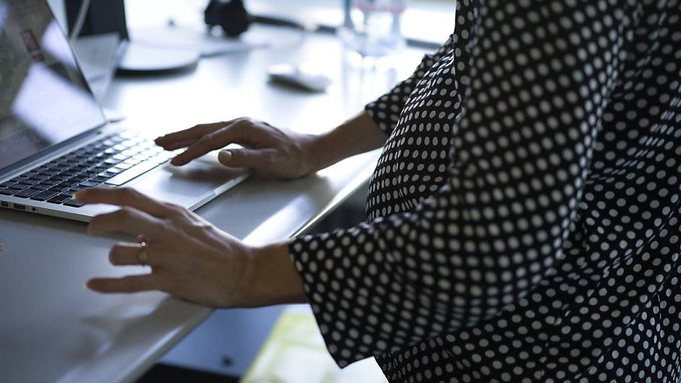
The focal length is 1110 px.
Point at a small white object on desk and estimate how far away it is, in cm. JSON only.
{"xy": [300, 77], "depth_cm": 159.6}
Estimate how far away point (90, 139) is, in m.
1.306
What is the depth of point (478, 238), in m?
0.947
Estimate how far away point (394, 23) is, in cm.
184.8
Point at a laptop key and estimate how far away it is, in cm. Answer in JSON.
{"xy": [132, 173], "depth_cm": 121.2}
